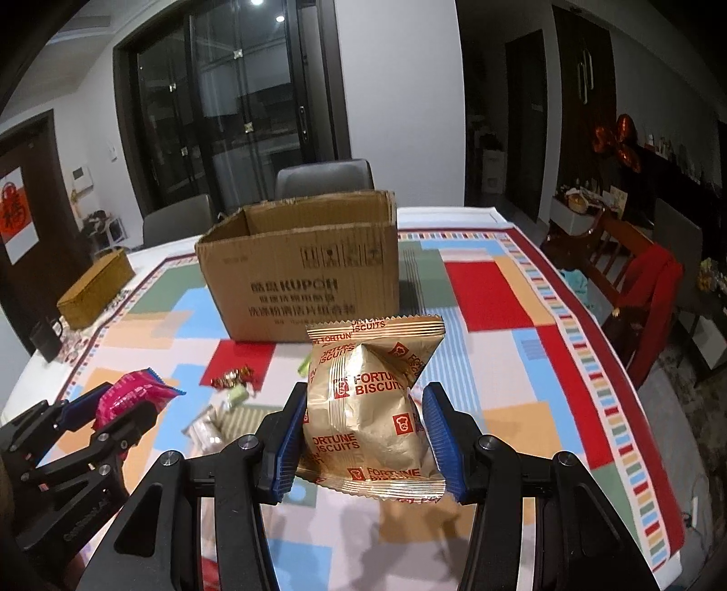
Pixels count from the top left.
Operator: Say which is nearer to the lens: the point at x=181, y=268 or the point at x=266, y=444.
Robot: the point at x=266, y=444
Operator: The point at x=491, y=196 is it farther from camera than the point at x=600, y=365?
Robot: yes
Operator: Work out how far the point at x=378, y=161 is from the camera's viewpoint. I need it in inches.
Robot: roughly 50.9 in
Operator: Check which of the point at x=331, y=384 and the point at x=520, y=124 is farther from the camera.
Robot: the point at x=520, y=124
Operator: Give me the direct distance from the point at x=331, y=384 to the point at x=181, y=268. I need it in inches.
Robot: roughly 27.8 in
